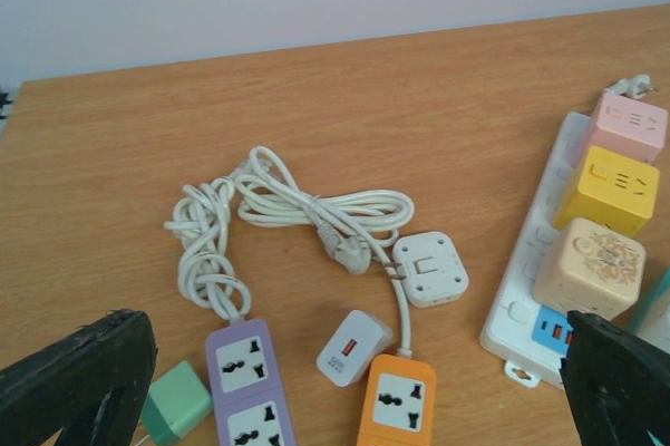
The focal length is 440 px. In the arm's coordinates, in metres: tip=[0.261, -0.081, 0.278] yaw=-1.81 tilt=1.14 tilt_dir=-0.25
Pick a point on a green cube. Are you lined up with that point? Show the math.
Green cube: at (176, 405)
Spot straight below the gripper: below the picture
Offset right in the picture ≈ -0.119 m
Offset up in the picture ≈ 0.038 m
Picture right, in the arm's axes = (cos(yaw), sin(yaw)) = (cos(-1.81), sin(-1.81)) = (-0.237, -0.972)
Picture up, in the arm's axes = (-sin(yaw), cos(yaw)) = (0.972, -0.237)
Move = offset right × picture right + offset up × picture up = -0.119 × (-0.237, -0.972) + 0.038 × (0.972, -0.237) = (0.065, 0.107) m
Target = tip + move = (0.261, -0.081) + (0.065, 0.107) = (0.326, 0.026) m
Distance to move = √(0.065² + 0.107²) = 0.125 m
Lined up (within 0.02 m)? 0.125 ≥ 0.02, so no
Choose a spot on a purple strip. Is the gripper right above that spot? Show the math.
Purple strip: at (251, 391)
Spot straight below the gripper: below the picture
Offset right in the picture ≈ -0.067 m
Offset up in the picture ≈ 0.046 m
Picture right, in the arm's axes = (cos(yaw), sin(yaw)) = (cos(-1.81), sin(-1.81)) = (-0.237, -0.972)
Picture up, in the arm's axes = (-sin(yaw), cos(yaw)) = (0.972, -0.237)
Move = offset right × picture right + offset up × picture up = -0.067 × (-0.237, -0.972) + 0.046 × (0.972, -0.237) = (0.061, 0.054) m
Target = tip + move = (0.261, -0.081) + (0.061, 0.054) = (0.322, -0.027) m
Distance to move = √(0.061² + 0.054²) = 0.081 m
Lined up (within 0.02 m)? 0.081 ≥ 0.02, so no
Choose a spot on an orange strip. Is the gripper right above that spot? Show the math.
Orange strip: at (392, 408)
Spot straight below the gripper: below the picture
Offset right in the picture ≈ 0.034 m
Offset up in the picture ≈ 0.038 m
Picture right, in the arm's axes = (cos(yaw), sin(yaw)) = (cos(-1.81), sin(-1.81)) = (-0.237, -0.972)
Picture up, in the arm's axes = (-sin(yaw), cos(yaw)) = (0.972, -0.237)
Move = offset right × picture right + offset up × picture up = 0.034 × (-0.237, -0.972) + 0.038 × (0.972, -0.237) = (0.029, -0.042) m
Target = tip + move = (0.261, -0.081) + (0.029, -0.042) = (0.290, -0.123) m
Distance to move = √(0.029² + (-0.042)²) = 0.051 m
Lined up (within 0.02 m)? 0.051 ≥ 0.02, so no
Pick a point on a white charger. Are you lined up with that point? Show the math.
White charger: at (355, 347)
Spot straight below the gripper: below the picture
Offset right in the picture ≈ 0.006 m
Offset up in the picture ≈ 0.072 m
Picture right, in the arm's axes = (cos(yaw), sin(yaw)) = (cos(-1.81), sin(-1.81)) = (-0.237, -0.972)
Picture up, in the arm's axes = (-sin(yaw), cos(yaw)) = (0.972, -0.237)
Move = offset right × picture right + offset up × picture up = 0.006 × (-0.237, -0.972) + 0.072 × (0.972, -0.237) = (0.069, -0.023) m
Target = tip + move = (0.261, -0.081) + (0.069, -0.023) = (0.330, -0.104) m
Distance to move = √(0.069² + (-0.023)²) = 0.073 m
Lined up (within 0.02 m)? 0.073 ≥ 0.02, so no
